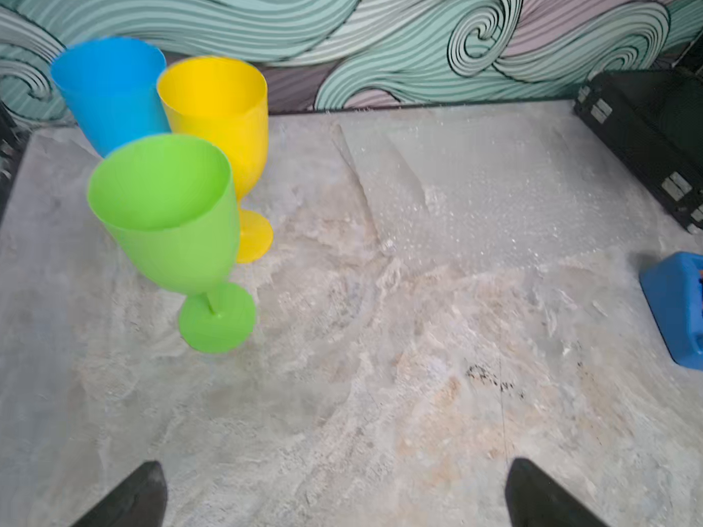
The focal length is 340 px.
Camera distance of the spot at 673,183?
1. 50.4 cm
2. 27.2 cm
1
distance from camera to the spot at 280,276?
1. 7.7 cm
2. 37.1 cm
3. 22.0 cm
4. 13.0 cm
2
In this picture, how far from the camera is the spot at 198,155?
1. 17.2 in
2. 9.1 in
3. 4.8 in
2
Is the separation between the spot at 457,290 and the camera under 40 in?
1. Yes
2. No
1
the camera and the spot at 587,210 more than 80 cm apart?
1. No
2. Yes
1
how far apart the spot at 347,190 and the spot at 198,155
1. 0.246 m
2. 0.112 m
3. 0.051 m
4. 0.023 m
1
